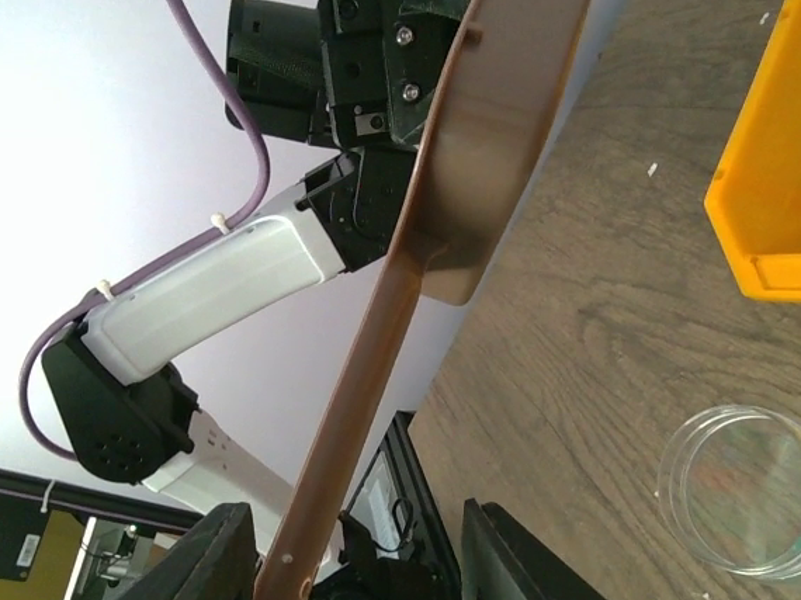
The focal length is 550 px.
- Is the orange bin seen at (752,201) to the gripper's left or to its right?
- right
- To aim straight at the orange bin seen at (752,201), how far up or down in the gripper frame should the gripper travel? Roughly is fine. Say it as you would aloud.
- ten millimetres up
- how far till the fingertips are even with the orange bin seen at (752,201)
Roughly is fine. Say it as you would aloud.
- two hundred thirty-seven millimetres
